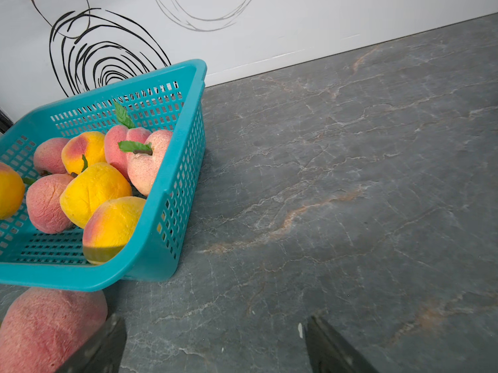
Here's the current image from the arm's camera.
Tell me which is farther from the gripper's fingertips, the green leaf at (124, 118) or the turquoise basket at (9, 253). The turquoise basket.
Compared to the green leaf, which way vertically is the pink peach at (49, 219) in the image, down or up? Down.
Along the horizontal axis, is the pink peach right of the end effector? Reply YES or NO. NO.
